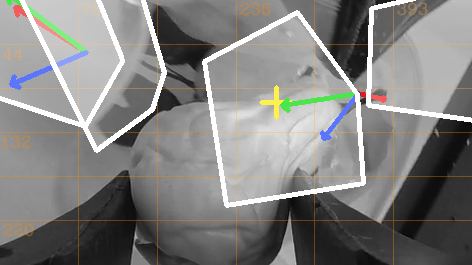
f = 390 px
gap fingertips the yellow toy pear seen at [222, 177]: 0.024 meters.
